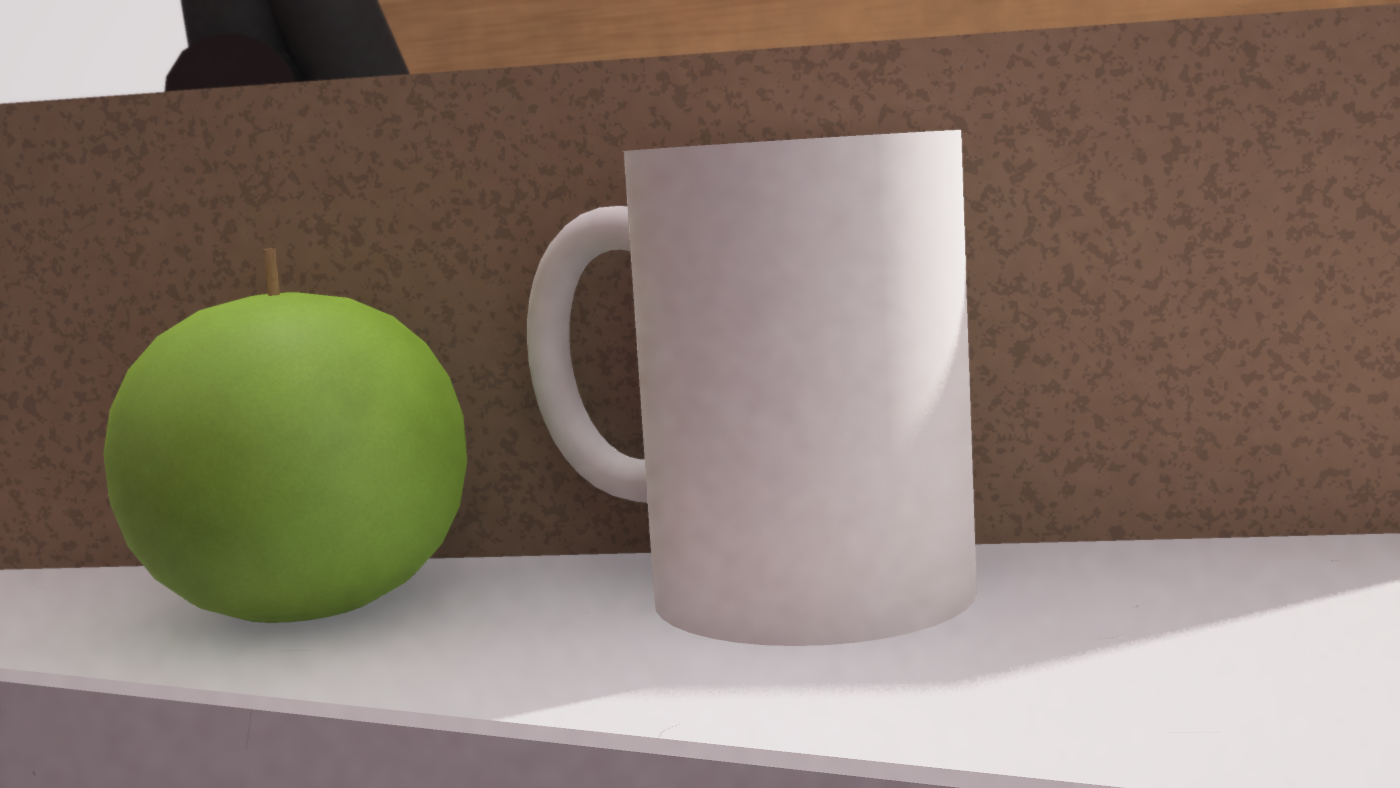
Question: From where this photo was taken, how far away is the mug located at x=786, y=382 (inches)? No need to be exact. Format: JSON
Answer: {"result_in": 11}

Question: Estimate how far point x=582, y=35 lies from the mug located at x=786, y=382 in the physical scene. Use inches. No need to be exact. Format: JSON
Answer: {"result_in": 32}

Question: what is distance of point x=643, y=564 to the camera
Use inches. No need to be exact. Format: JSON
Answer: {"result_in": 14}

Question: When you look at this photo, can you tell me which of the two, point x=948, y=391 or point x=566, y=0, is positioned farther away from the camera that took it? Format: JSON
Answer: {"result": "point x=566, y=0"}

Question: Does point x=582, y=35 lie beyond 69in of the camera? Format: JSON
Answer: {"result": false}

